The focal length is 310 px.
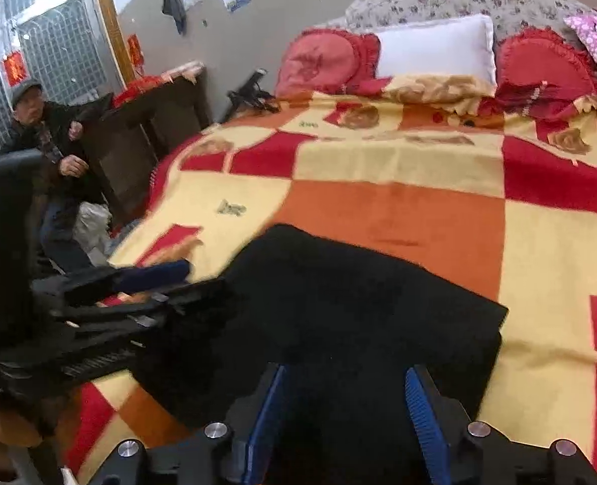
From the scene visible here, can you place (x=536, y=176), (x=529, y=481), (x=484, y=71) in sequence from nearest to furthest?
1. (x=529, y=481)
2. (x=536, y=176)
3. (x=484, y=71)

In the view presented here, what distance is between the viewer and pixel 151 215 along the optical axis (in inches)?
19.44

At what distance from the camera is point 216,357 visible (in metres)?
0.161

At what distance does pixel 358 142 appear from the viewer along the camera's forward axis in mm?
350

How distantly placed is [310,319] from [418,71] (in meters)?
0.777

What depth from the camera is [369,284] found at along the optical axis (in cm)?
16.6

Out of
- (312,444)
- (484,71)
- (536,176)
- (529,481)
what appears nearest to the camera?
(529,481)

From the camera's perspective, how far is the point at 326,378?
0.447 ft

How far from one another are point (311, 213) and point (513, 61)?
0.717 meters

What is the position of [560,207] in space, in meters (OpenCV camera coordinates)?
(0.247, -0.046, 0.218)

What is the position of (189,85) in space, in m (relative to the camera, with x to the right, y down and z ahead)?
(-0.734, -1.035, 1.746)

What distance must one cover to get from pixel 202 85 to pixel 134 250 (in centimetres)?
178.9

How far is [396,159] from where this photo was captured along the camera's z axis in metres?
0.315

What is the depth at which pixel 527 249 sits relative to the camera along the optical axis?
20.8cm

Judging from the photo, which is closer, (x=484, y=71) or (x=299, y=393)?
(x=299, y=393)

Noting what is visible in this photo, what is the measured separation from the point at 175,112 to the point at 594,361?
2408 millimetres

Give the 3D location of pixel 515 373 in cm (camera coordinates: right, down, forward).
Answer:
(13.1, 7.7, 14.2)

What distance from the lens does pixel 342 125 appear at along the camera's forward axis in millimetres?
746

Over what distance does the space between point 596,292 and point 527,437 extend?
135 mm

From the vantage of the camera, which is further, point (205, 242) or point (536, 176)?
point (205, 242)

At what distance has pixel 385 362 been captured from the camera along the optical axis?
13.3cm

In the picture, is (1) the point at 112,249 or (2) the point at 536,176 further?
(1) the point at 112,249

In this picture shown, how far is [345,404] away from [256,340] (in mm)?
63
